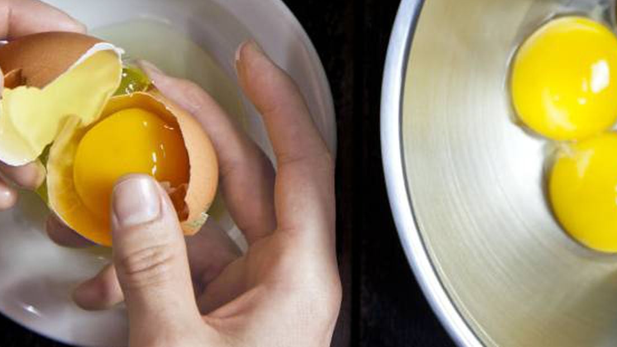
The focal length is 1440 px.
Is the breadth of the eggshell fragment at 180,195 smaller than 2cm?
no

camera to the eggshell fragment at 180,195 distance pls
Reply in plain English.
It's 38.5cm away.

